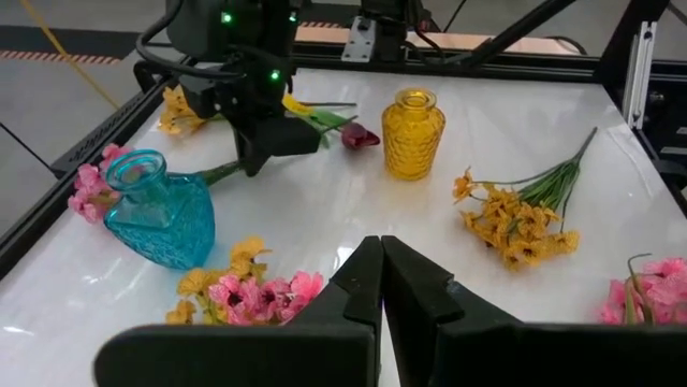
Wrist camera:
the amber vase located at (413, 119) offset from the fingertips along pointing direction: 30 centimeters
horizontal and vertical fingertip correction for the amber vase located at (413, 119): right by 6 centimeters, up by 0 centimeters
